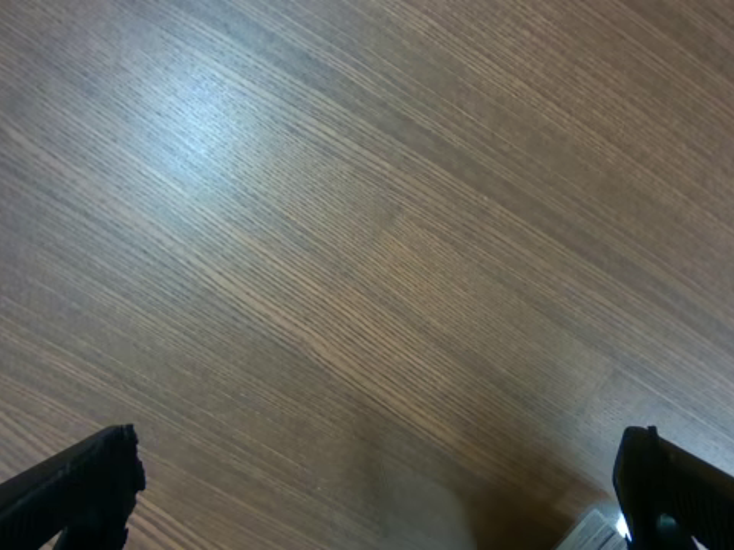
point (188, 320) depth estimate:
28 centimeters
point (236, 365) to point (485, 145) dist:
19 centimeters
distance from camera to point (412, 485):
29 centimeters
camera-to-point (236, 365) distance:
29 centimeters
